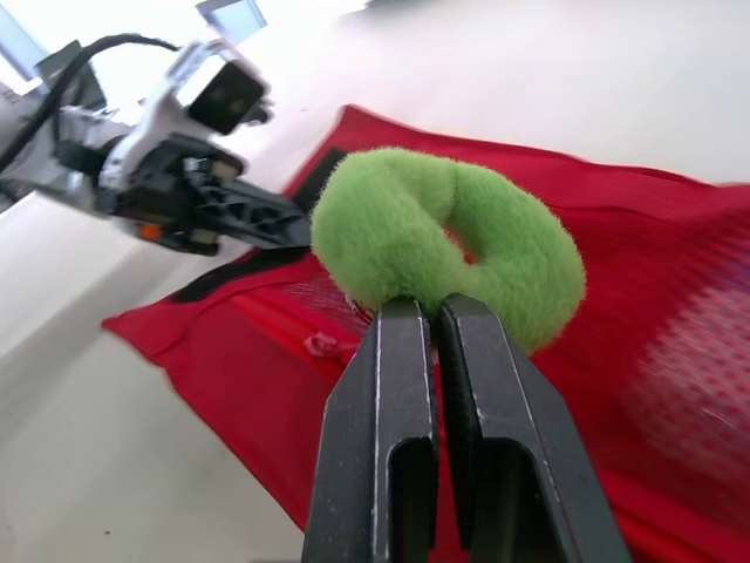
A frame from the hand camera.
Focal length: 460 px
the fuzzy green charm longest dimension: 66mm
